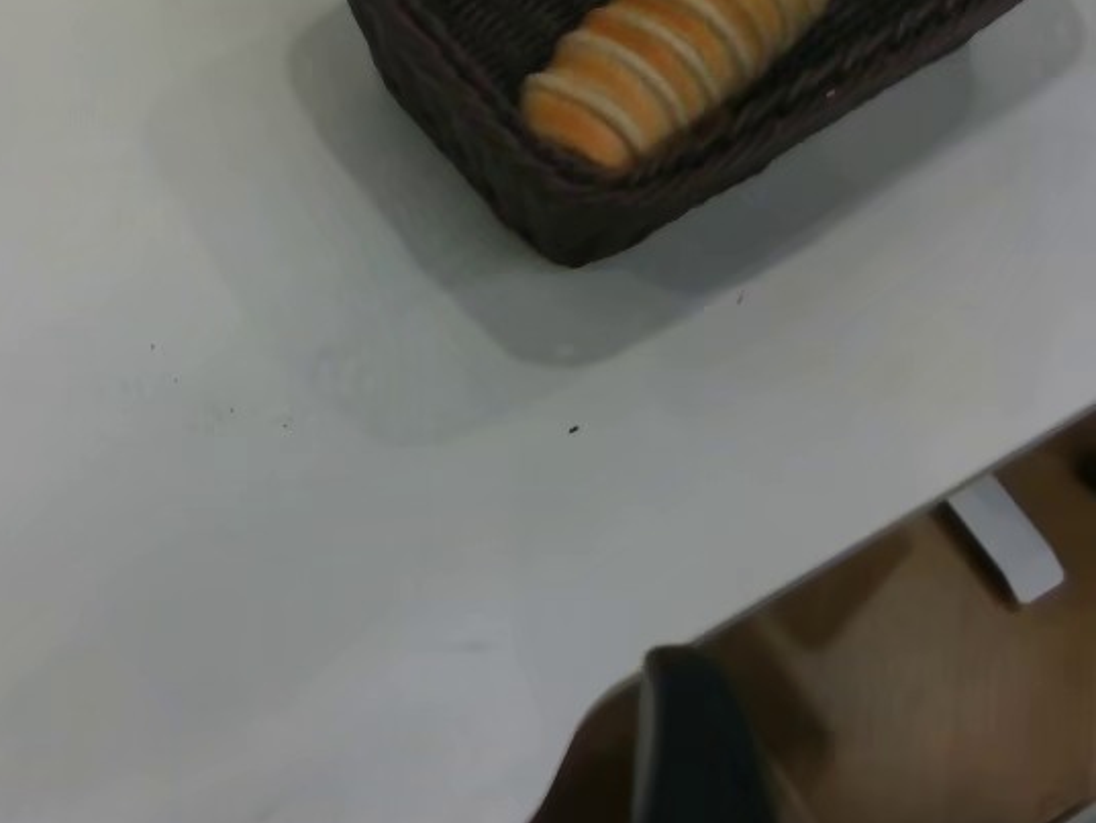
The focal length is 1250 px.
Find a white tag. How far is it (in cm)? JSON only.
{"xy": [1007, 540], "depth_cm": 144.8}
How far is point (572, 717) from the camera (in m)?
0.421
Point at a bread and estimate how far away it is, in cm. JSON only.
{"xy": [676, 50], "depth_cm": 45.5}
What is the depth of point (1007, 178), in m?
0.512
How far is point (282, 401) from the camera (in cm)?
46.7
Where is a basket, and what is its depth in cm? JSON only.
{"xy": [484, 90], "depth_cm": 40.0}
